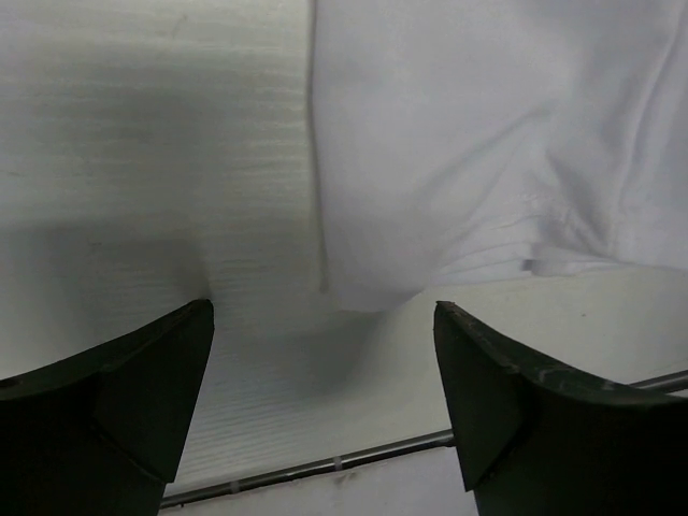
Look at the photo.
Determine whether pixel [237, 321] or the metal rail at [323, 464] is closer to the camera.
Pixel [237, 321].
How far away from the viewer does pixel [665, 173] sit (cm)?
19.0 centimetres.
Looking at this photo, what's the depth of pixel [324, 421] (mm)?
201 millimetres.
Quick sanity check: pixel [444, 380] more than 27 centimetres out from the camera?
No.
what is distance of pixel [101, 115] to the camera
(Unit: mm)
113 millimetres.
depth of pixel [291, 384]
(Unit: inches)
7.2 inches.
